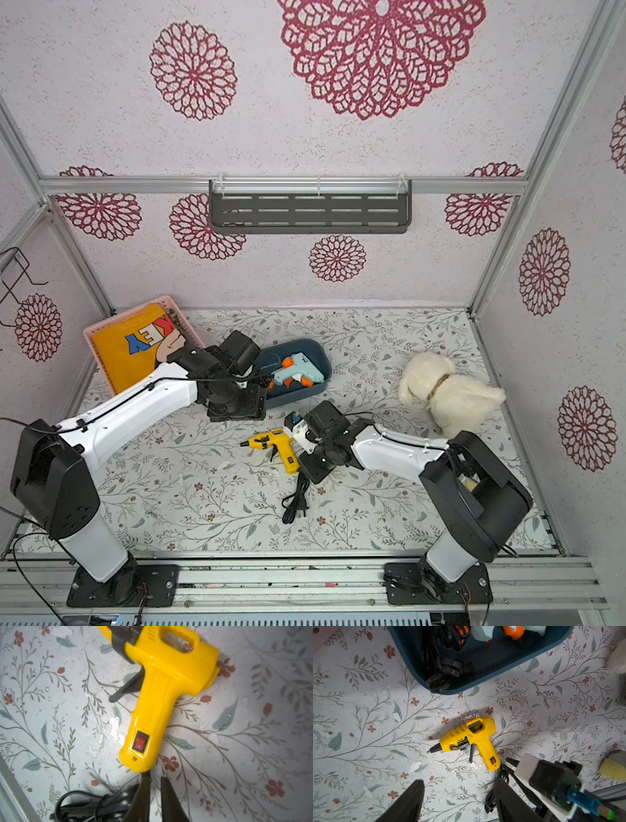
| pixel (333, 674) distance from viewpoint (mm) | 165 |
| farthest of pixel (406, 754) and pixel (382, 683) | pixel (406, 754) |
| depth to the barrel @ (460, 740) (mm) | 199 |
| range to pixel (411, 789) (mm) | 77 |
